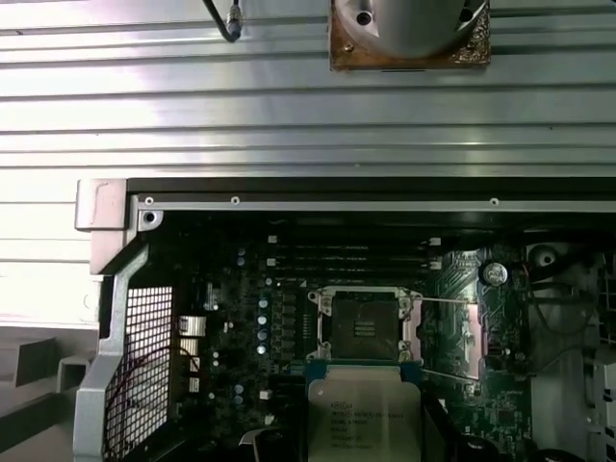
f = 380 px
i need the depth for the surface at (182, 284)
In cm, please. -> approx. 33.4cm
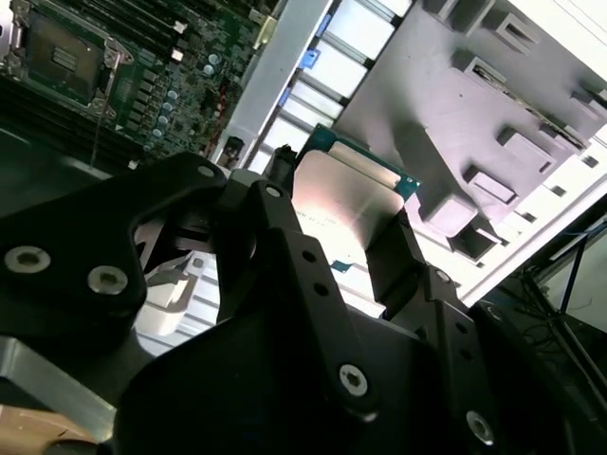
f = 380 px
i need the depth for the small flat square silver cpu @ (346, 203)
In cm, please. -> approx. 14.5cm
